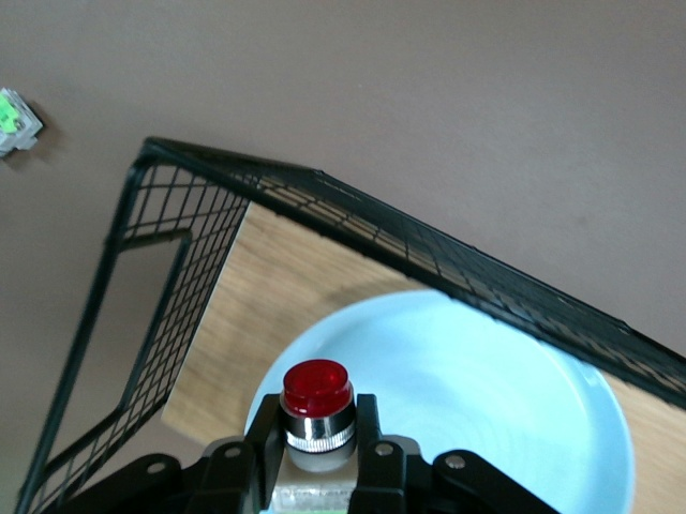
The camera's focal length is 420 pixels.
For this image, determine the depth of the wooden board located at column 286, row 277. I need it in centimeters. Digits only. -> 21.0
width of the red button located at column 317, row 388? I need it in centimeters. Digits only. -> 2.3
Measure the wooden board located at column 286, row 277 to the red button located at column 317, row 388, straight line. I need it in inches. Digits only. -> 3.2
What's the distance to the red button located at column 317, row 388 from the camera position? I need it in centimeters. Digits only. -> 13.9
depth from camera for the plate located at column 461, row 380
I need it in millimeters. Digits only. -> 210
